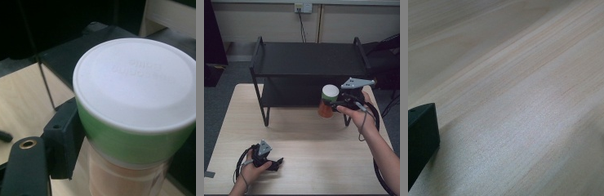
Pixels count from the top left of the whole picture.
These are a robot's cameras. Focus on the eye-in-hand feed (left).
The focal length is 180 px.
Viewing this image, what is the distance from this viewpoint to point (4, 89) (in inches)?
20.19

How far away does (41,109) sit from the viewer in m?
0.46

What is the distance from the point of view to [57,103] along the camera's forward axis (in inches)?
18.38

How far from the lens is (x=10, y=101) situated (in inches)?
18.88

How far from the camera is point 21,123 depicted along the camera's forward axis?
0.43 meters

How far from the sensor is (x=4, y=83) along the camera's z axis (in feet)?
1.75

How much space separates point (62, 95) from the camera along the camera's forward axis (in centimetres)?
49.0

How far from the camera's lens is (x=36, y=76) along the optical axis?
0.55 m

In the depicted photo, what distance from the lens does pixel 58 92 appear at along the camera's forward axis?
0.50 metres
